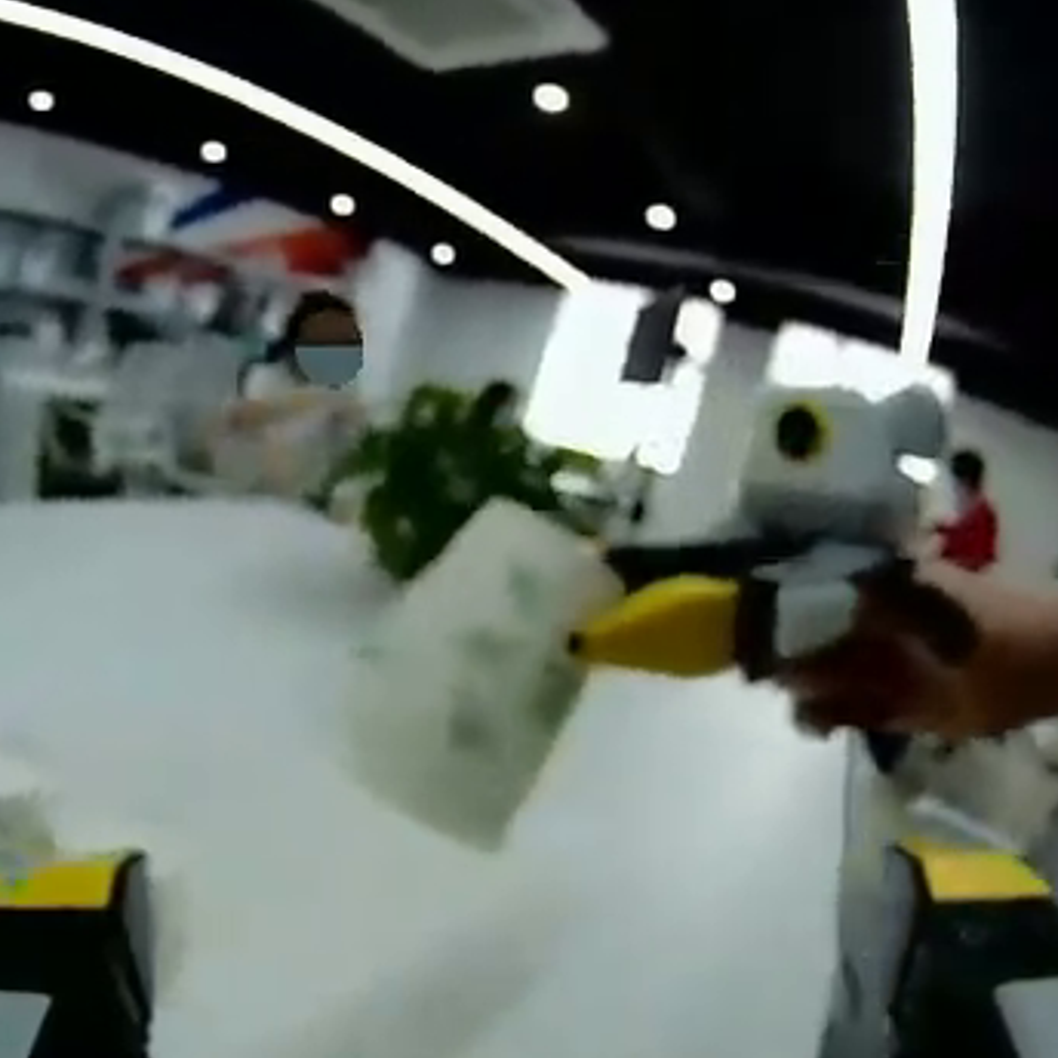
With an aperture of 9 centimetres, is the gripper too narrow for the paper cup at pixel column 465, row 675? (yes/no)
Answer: No
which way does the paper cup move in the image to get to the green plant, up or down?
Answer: Up
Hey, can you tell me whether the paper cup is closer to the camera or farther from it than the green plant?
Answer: Closer
